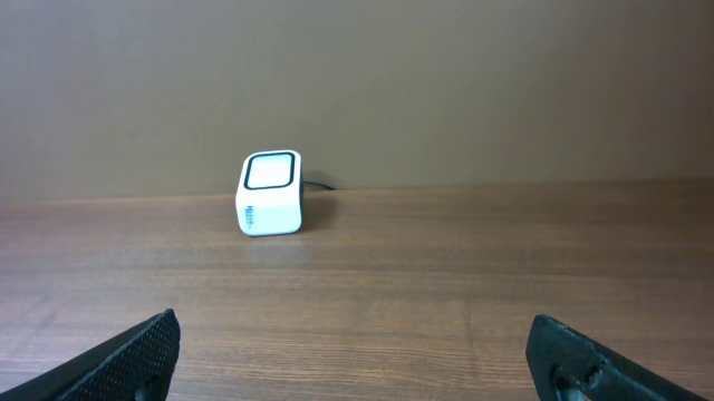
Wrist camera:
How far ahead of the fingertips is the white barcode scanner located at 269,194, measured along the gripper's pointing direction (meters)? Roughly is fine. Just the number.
0.39

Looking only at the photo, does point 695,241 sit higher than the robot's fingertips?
yes

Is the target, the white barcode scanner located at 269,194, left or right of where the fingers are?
left

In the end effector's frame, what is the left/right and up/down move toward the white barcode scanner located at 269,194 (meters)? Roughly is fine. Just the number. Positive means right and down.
(-0.12, 0.13)

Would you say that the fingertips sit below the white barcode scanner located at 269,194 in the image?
yes

